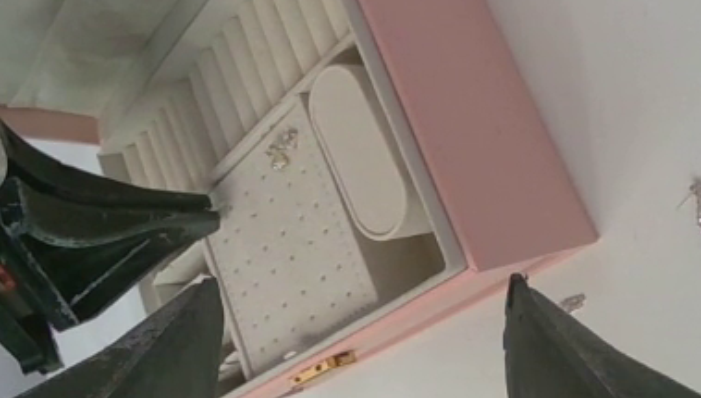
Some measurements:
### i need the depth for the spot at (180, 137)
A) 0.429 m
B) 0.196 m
A)

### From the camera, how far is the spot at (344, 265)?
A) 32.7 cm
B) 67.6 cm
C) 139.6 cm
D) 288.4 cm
A)

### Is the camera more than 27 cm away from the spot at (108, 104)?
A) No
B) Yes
B)

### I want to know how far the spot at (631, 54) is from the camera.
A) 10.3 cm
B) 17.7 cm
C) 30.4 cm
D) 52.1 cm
C)

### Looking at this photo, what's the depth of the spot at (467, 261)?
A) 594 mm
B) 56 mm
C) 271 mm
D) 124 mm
C)

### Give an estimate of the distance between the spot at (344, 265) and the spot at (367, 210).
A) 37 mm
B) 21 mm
A)

